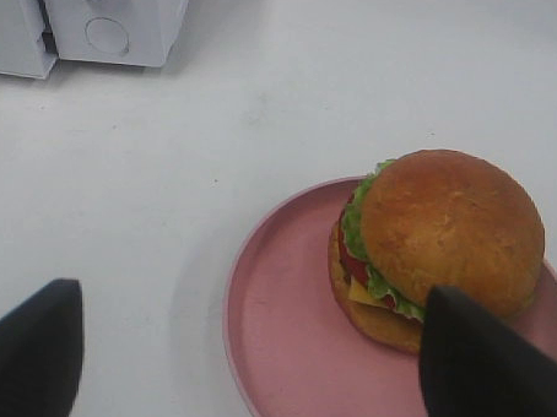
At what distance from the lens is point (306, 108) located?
1.649ft

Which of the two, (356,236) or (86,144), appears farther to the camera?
(86,144)

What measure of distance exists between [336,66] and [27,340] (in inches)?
18.91

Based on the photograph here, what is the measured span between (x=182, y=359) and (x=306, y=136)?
0.20 meters

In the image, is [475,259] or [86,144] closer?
[475,259]

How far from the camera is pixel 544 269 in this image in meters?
0.37

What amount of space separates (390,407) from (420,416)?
1.5cm

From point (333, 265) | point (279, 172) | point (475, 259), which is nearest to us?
point (475, 259)

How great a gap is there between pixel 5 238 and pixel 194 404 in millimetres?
177

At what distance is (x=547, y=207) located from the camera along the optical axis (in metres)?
0.44

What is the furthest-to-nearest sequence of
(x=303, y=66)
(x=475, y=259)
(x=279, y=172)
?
(x=303, y=66)
(x=279, y=172)
(x=475, y=259)

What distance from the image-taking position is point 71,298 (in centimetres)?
10.4

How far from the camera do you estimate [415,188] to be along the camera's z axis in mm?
314

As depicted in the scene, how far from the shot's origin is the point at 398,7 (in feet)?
1.96

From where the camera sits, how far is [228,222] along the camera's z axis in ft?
1.40

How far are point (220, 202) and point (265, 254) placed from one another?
0.226 feet

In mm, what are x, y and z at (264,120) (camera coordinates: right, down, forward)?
(-11, -71, 492)

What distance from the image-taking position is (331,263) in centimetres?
36.7

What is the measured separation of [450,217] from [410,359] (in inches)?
3.83

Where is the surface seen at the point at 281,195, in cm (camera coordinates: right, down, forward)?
(0.2, -0.9, 44.3)

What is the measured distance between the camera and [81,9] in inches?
18.70

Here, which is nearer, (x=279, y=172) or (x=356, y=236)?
(x=356, y=236)

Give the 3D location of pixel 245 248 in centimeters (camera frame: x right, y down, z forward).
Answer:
(-2.0, 2.4, 37.3)
